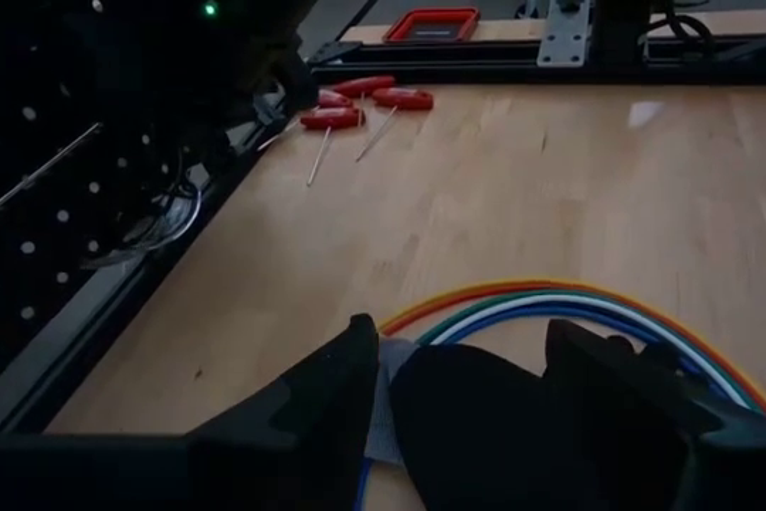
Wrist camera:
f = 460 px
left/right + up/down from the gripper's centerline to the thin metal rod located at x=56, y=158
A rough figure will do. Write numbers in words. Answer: left two hundred sixty-seven millimetres, then up thirteen millimetres
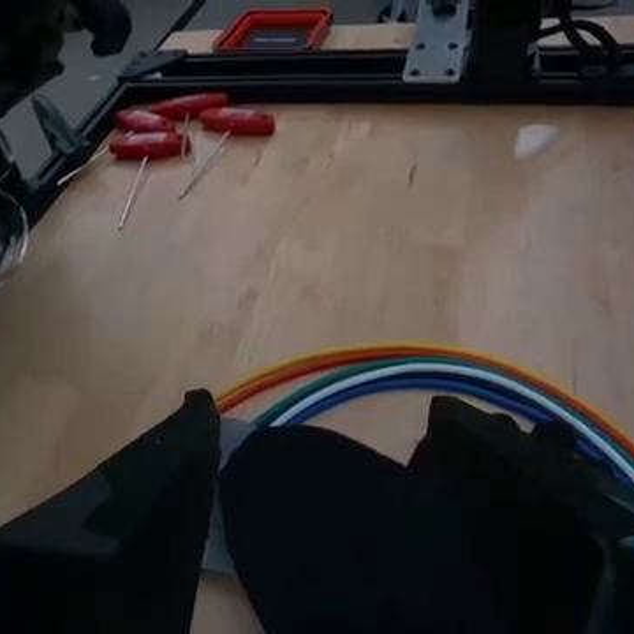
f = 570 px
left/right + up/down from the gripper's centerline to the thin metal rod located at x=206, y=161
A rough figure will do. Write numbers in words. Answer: left sixty-six millimetres, then up seventeen millimetres
